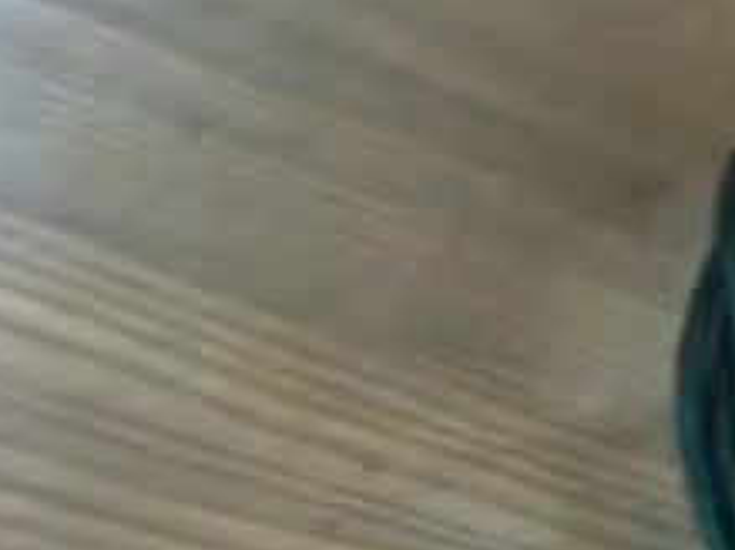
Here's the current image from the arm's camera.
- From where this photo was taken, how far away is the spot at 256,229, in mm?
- The depth is 231 millimetres.
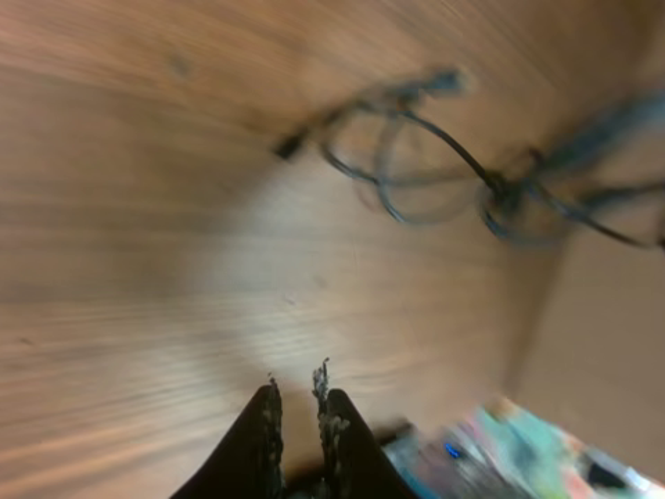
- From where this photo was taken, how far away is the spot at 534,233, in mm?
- The depth is 670 millimetres.
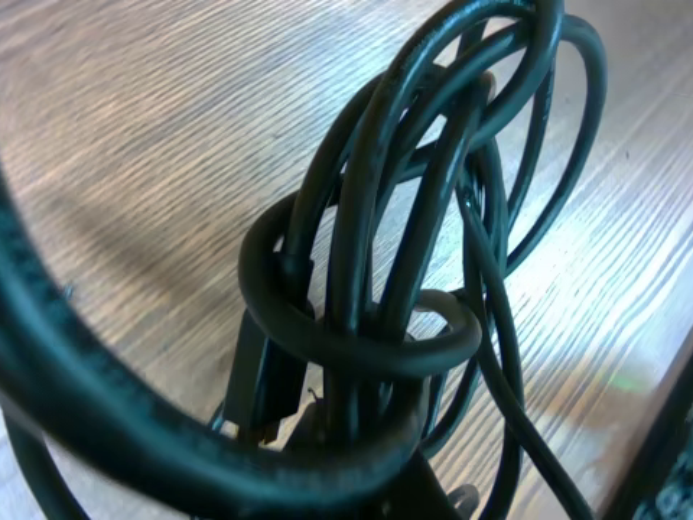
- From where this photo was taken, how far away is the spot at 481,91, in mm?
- The depth is 95 millimetres.
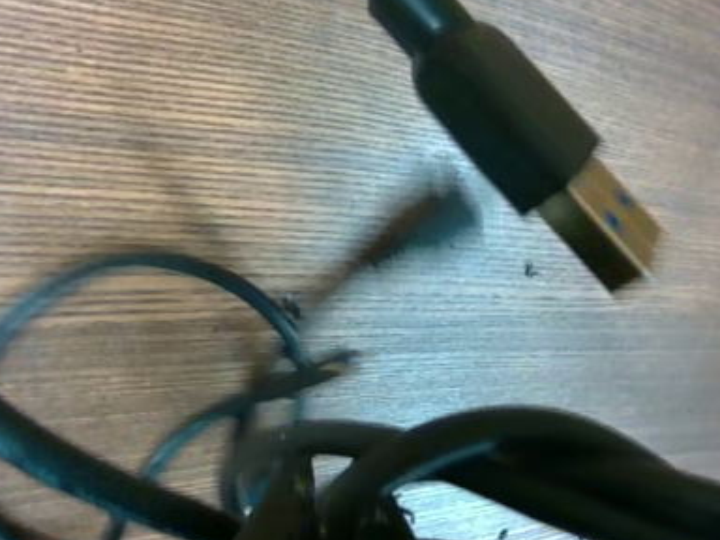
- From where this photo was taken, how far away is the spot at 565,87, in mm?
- The depth is 235 millimetres.
